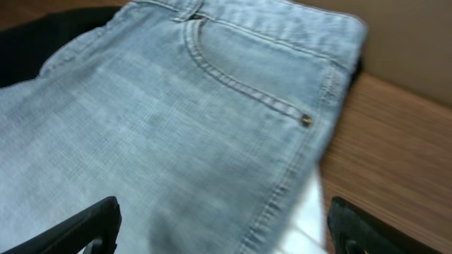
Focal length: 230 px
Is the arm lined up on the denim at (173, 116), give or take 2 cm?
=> Nope.
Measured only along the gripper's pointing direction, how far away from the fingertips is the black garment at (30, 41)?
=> 6.4 in.
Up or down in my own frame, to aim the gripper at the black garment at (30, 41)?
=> Up.
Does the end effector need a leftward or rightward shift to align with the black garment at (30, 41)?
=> Left.
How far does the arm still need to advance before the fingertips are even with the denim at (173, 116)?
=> 2.5 in.
